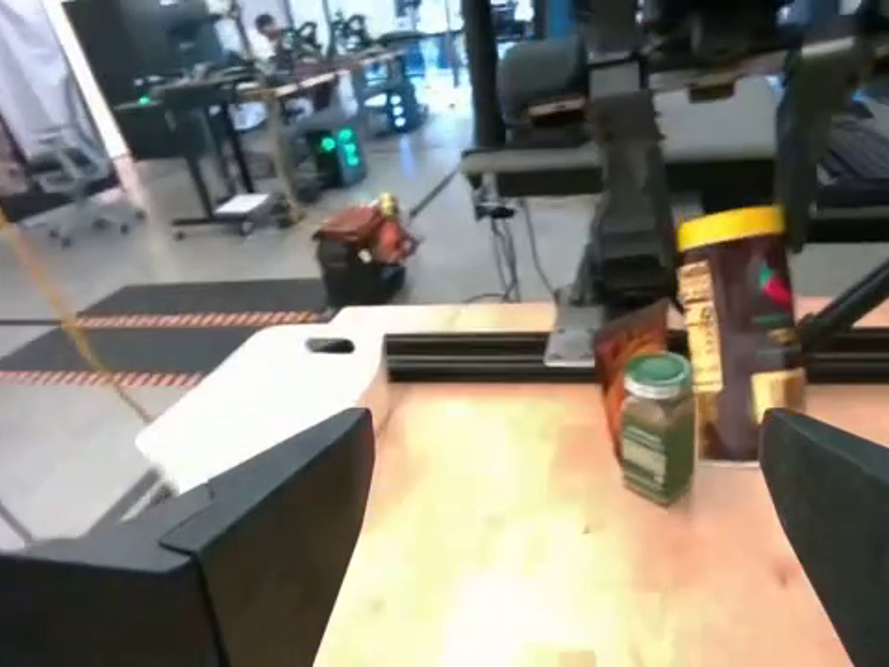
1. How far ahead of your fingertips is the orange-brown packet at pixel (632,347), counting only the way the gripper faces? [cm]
33.2 cm
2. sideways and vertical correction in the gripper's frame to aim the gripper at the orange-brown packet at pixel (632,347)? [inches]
Right by 3.2 in / down by 4.2 in
